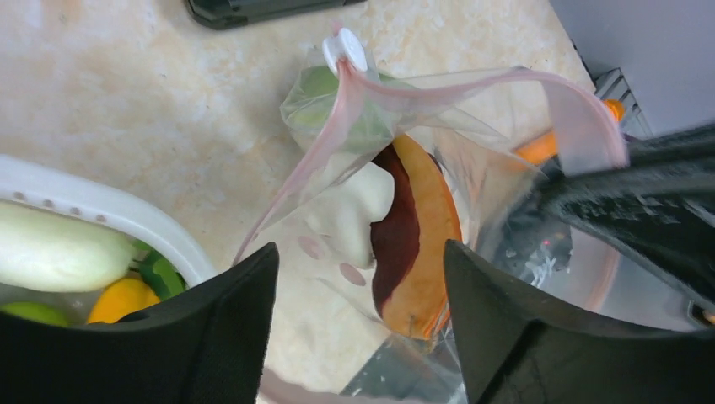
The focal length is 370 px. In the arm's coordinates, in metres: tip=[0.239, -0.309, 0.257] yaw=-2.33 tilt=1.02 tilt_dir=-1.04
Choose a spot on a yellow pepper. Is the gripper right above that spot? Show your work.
Yellow pepper: pixel (127, 296)
Going straight down, the gripper lands at: (267, 240)
Gap right in the picture ≈ -0.111 m
Gap up in the picture ≈ -0.041 m
Picture right, in the arm's axes = (cos(yaw), sin(yaw)) = (cos(-2.33), sin(-2.33)) = (-0.688, -0.725)
Picture up, in the arm's axes = (-sin(yaw), cos(yaw)) = (0.725, -0.688)
Move = gap right · picture right + gap up · picture up = -0.111 · (-0.688, -0.725) + (-0.041) · (0.725, -0.688) = (0.047, 0.109) m
Goal = tip + move = (0.239, -0.309) + (0.047, 0.109) = (0.286, -0.200) m
Length of the move = √(0.047² + 0.109²) = 0.119 m
Lined up (within 0.02 m)? 0.119 ≥ 0.02, so no
